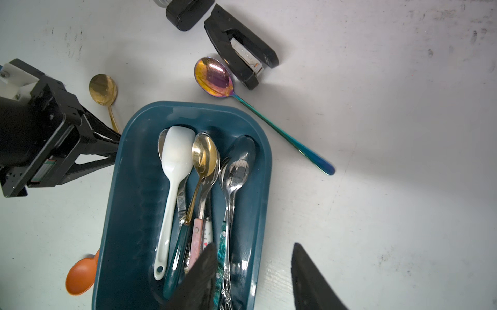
To point the jaws dead-on at the black stapler seen at <244, 51>, how much should they move horizontally and vertically in the gripper's own frame?
Left by 6 millimeters / up by 98 millimeters.
Operator check: the rainbow-coloured spoon seen at <213, 76> left or right of TCP?
Left.
how far left or right do the fingers have to go to be in line with the white spoon seen at <176, 162>
Left by 89 millimeters.
What is the projected distance from the fingertips to the white spoon seen at <176, 162> along the approach direction?
125 millimeters.
